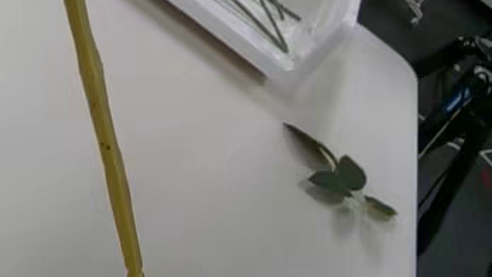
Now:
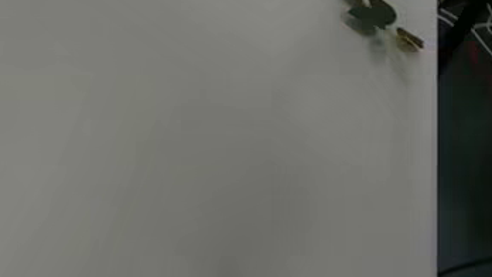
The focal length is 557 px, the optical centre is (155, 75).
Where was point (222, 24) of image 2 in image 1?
[157, 209]
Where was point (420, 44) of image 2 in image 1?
[392, 212]
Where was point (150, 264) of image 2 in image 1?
out of view
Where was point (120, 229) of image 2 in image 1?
out of view
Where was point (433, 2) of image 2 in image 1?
[413, 155]
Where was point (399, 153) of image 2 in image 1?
out of view
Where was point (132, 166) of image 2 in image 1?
out of view
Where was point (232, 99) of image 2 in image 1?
out of view
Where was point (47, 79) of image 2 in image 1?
out of view
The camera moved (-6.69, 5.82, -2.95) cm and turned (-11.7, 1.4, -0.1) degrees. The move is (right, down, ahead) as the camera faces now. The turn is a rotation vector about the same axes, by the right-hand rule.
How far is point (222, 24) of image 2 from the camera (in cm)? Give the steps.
Match in image 1: (157, 209)
Lens distortion: small
Corrected for the turn = (157, 209) rotated by (11.7, -1.4, 0.1) degrees = (143, 93)
Shift in x = 143 - 222 = -79 px
Pixels from centre = 143 - 155 = -12 px
Depth = (focal length × move right - pixels from centre × move ahead) / shift = (557 × (-6.69) - (-12) × (-2.95)) / (-79) = (-3726.33 - 35.4) / (-79) = -3761.73 / (-79) = 47.6 cm
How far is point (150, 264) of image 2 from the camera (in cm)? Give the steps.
Match in image 1: out of view, so can't triangulate
Estimated depth ≈ 31.2 cm
